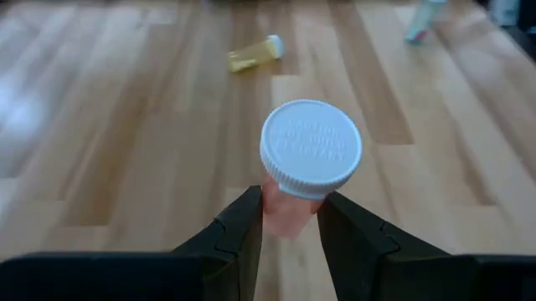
Is the breadth of the white cap at <311, 147> smaller than 1.7 centimetres? Answer yes or no.
no
Camera distance of the white cap at <311, 147>? Report lengths in centimetres. No need to be exact.
7 centimetres
